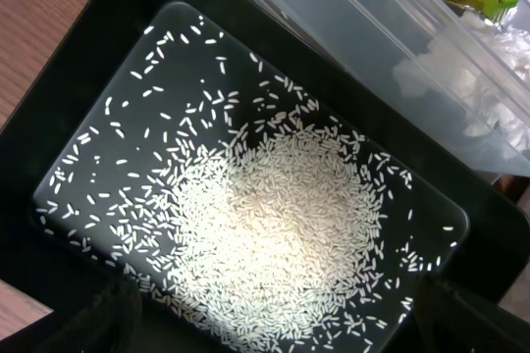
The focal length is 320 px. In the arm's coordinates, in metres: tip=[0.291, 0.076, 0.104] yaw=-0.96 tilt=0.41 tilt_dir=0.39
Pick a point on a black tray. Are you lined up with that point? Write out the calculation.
Black tray: at (2, 244)
Where the gripper would land: (256, 220)
Gap right in the image ≈ -0.140 m
Gap up in the image ≈ -0.010 m
Image right, in the arm's axes = (cos(yaw), sin(yaw)) = (cos(-0.96), sin(-0.96)) = (0.574, -0.819)
Image up, in the arm's axes = (-sin(yaw), cos(yaw)) = (0.819, 0.574)
Move = gap right × image right + gap up × image up = -0.140 × (0.574, -0.819) + (-0.010) × (0.819, 0.574) = (-0.089, 0.109) m
Goal = tip + move = (0.291, 0.076) + (-0.089, 0.109) = (0.202, 0.185) m
Length of the move = √((-0.089)² + 0.109²) = 0.141 m
Lined up (within 0.02 m)? 0.141 ≥ 0.02, so no
